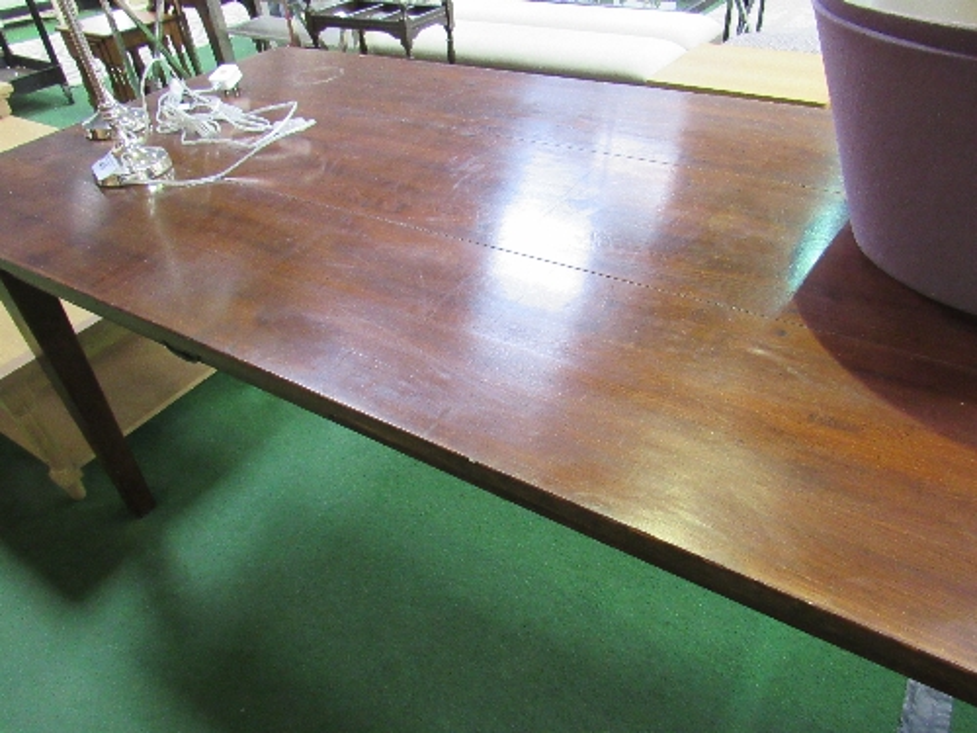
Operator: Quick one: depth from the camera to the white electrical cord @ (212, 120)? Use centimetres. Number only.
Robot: 192.5
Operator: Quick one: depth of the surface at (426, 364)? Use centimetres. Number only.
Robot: 126.8
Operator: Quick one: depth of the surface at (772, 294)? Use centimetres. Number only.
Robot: 134.3
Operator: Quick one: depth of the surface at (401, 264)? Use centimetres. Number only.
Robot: 145.1
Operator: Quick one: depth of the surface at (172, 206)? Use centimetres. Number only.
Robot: 165.7
